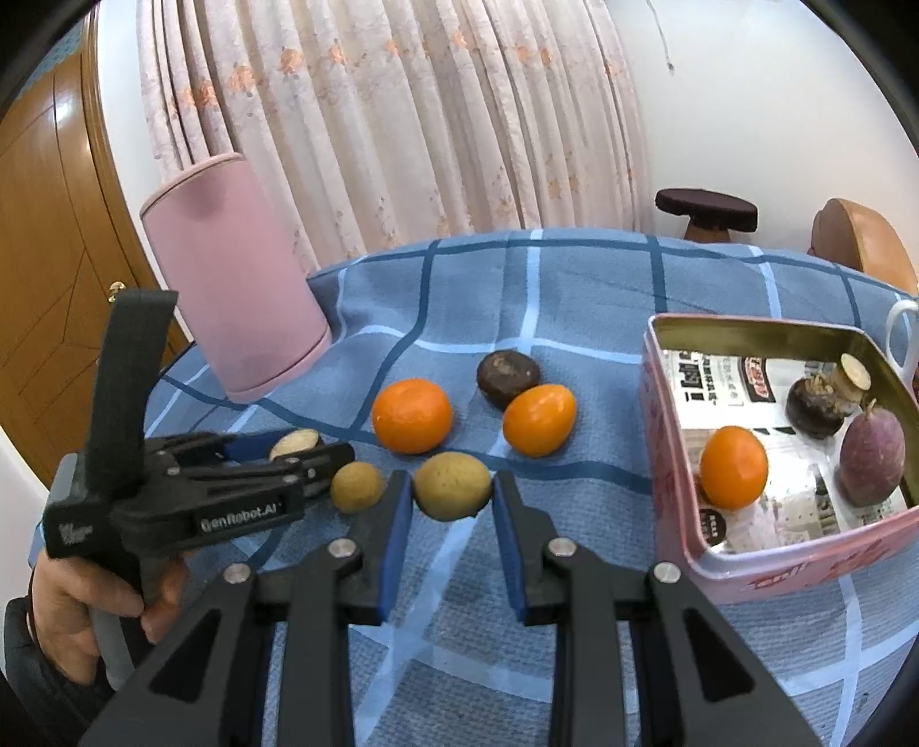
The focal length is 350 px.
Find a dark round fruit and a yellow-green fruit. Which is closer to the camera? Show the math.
Dark round fruit: at (505, 374), depth ≈ 21.2 cm
Yellow-green fruit: at (451, 483), depth ≈ 11.1 cm
Compare the depths: 11.1 < 21.2
Closer to the camera: yellow-green fruit
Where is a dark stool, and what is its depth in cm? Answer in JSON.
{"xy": [716, 214], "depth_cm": 121.6}
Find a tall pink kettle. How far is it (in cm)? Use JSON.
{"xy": [250, 310], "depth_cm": 27.2}
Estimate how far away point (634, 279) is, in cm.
24.1
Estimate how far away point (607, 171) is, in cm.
156.2
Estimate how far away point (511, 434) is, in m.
0.180
